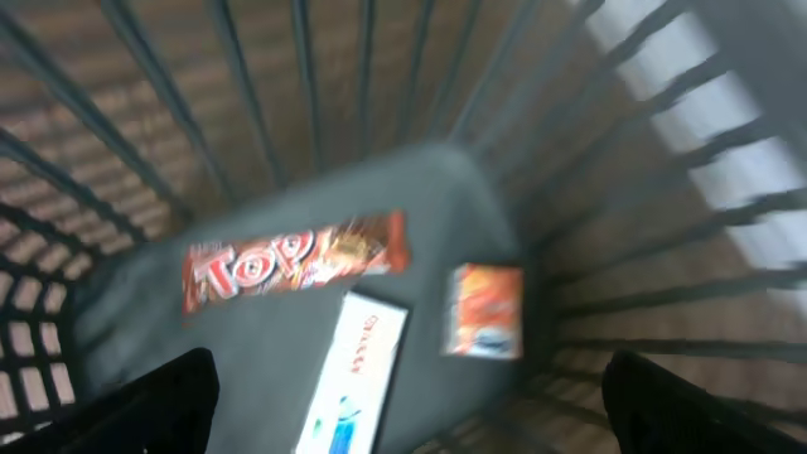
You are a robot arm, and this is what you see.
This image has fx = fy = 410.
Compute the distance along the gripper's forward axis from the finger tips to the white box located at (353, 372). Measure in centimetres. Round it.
16 centimetres.
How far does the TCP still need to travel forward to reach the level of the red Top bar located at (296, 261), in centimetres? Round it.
22 centimetres.
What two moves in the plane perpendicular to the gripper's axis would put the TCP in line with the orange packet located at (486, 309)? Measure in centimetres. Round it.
Right by 6 centimetres, down by 13 centimetres.
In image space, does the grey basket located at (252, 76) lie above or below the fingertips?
Above.
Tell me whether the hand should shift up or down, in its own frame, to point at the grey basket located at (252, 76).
Up.
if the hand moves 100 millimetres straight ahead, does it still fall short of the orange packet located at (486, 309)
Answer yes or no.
Yes.
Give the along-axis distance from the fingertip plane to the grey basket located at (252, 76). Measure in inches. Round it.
6 inches.
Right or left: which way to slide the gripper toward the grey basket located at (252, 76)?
Left.
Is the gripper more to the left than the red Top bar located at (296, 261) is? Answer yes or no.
No.
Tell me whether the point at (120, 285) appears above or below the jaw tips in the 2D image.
Above.
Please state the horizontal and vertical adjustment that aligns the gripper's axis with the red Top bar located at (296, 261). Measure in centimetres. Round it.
Left by 9 centimetres, down by 10 centimetres.
